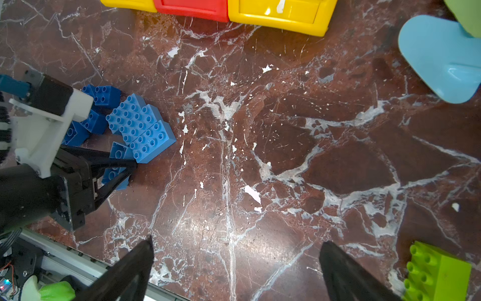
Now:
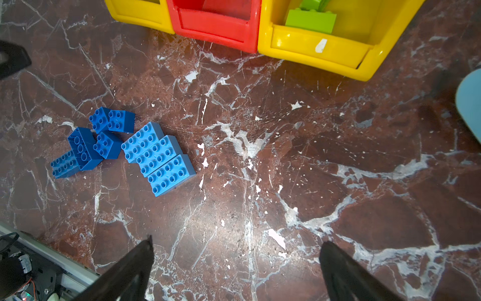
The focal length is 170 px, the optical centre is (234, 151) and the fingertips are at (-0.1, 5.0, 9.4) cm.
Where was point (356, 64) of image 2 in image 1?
[312, 19]
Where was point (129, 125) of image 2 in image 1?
[115, 100]
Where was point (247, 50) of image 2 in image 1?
[220, 19]
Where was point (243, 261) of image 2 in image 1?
[221, 220]
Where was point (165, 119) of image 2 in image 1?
[149, 92]
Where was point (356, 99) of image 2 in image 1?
[319, 58]
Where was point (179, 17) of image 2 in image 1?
out of view
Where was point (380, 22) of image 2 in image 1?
out of view
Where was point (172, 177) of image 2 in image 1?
[153, 141]
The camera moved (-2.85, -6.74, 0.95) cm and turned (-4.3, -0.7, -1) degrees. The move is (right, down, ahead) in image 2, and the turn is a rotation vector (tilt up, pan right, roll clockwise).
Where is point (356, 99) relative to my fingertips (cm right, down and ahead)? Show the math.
Same point in image 1: (319, 58)
Lens distortion: small
Corrected for the turn = (319, 58) rotated by (4.3, 0.7, 1) degrees = (327, 42)
Disparity in y = 42 - 99 = -57 px
Pixels from centre = 42 - 151 = -109 px
Depth = (focal length × move down - pixels from centre × move ahead) / disparity = (170 × (-6.74) - (-109) × 0.95) / (-57) = (-1145.8 - (-103.55)) / (-57) = -1042.25 / (-57) = 18.3 cm
Right of the camera ≈ 13.2 cm
Down from the camera ≈ -5.3 cm
Offset = (right, down, depth) - fingertips = (13.2, -5.3, 18.3) - (-0.1, 5.0, 9.4) = (13.3, -10.3, 8.9) cm
Between the fingers? no
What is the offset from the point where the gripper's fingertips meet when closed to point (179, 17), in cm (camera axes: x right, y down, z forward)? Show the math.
Same point in image 1: out of view, so can't triangulate
Depth ≈ 21.3 cm
Right of the camera ≈ -6.9 cm
Down from the camera ≈ -15.7 cm
Offset = (right, down, depth) - fingertips = (-6.9, -15.7, 21.3) - (-0.1, 5.0, 9.4) = (-6.8, -20.7, 11.9) cm
Between the fingers? no
